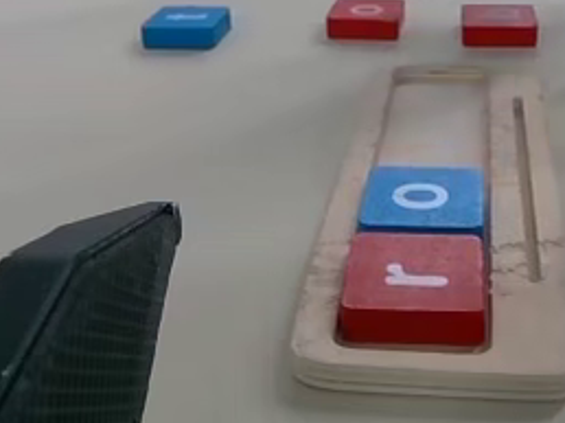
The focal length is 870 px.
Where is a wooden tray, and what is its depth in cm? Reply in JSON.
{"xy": [528, 364], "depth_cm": 18.2}
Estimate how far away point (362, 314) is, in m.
0.19
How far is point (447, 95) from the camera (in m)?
0.32
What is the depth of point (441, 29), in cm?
39.1
